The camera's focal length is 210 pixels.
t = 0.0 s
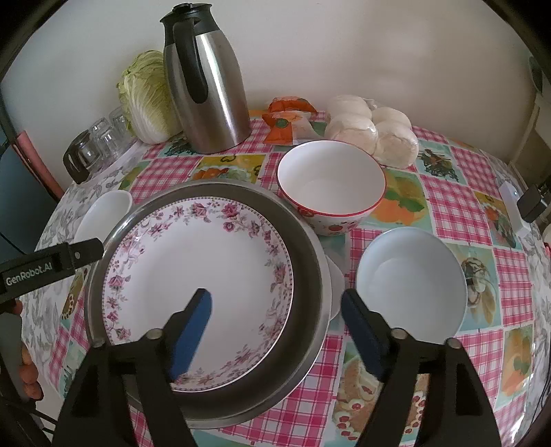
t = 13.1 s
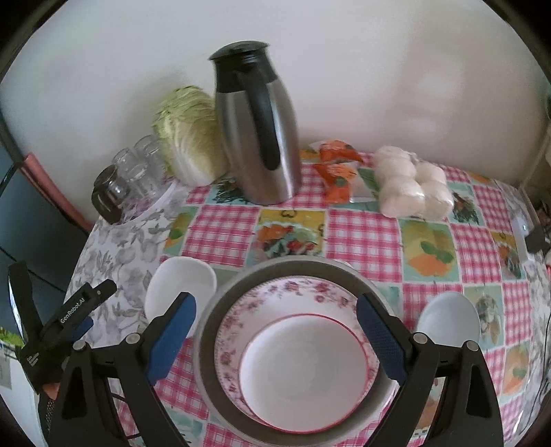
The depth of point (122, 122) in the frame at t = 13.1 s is forty-five centimetres.
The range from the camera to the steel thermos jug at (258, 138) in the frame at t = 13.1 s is twenty-two centimetres.
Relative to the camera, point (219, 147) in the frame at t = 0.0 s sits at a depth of thirty-three centimetres.
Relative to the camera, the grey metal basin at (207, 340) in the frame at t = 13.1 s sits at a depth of twenty-one centimetres.
